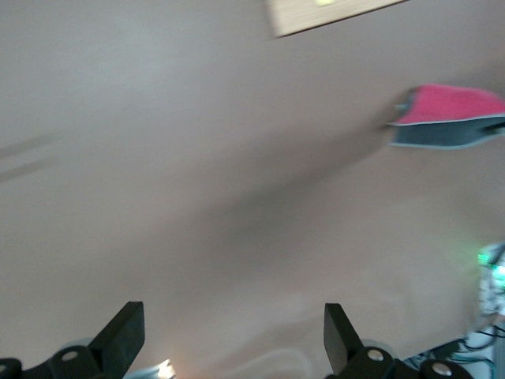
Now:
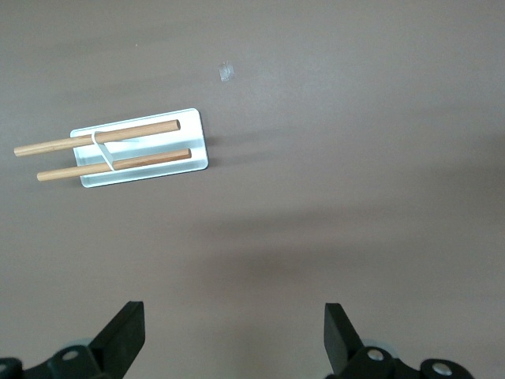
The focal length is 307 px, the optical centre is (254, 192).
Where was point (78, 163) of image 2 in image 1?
out of view
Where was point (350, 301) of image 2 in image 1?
[170, 273]
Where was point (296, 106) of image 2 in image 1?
[58, 111]
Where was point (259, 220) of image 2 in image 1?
[61, 226]
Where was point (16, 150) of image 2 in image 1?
out of view
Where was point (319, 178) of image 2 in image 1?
[105, 176]
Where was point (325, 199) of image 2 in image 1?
[118, 193]
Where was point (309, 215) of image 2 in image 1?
[108, 211]
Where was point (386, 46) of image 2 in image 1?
[130, 39]
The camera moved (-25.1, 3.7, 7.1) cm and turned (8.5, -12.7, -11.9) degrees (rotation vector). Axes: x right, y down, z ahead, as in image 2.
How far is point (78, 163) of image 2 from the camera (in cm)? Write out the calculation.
In image 1: out of view, so can't triangulate
Estimated depth ≈ 55.7 cm
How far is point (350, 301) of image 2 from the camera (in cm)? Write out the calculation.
In image 1: (170, 273)
Lens distortion: small
With the camera's turn undone = (170, 273) rotated by (-8.5, 12.7, 11.9) degrees = (218, 307)
Parallax in x = 218 − 350 = -132 px
Pixels from centre = 218 − 254 = -36 px
Depth = (focal length × move right − pixels from centre × move ahead) / parallax = (307 × (-25.1) − (-36) × 7.1) / (-132) = (-7705.7 − (-255.6)) / (-132) = -7450.1 / (-132) = 56.4 cm
